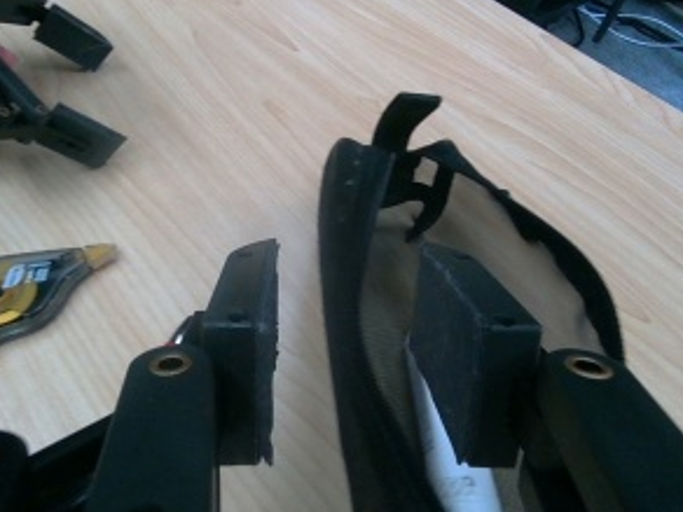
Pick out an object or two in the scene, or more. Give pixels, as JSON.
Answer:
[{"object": "black pouch", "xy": [387, 202]}]

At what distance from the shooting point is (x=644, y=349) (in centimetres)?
25.7

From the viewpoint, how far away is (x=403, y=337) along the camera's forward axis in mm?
236

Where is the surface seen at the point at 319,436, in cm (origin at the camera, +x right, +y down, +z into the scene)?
(-0.9, 7.3, 20.4)

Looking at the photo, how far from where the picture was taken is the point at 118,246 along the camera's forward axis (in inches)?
9.49

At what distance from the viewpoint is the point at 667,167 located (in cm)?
34.6

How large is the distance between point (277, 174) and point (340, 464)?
0.523 ft

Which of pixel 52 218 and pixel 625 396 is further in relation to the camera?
pixel 52 218

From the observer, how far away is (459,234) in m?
0.28

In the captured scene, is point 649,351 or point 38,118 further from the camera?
point 649,351

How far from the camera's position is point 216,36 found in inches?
14.10

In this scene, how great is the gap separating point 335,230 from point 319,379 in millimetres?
72

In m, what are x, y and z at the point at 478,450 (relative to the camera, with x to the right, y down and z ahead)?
(0.022, 0.031, 0.083)

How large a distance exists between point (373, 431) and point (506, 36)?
37.8 centimetres

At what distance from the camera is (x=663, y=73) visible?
161.6 cm

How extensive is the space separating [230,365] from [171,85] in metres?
0.29

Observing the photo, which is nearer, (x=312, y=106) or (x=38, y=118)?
(x=38, y=118)

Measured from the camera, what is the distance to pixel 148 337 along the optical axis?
0.706 ft
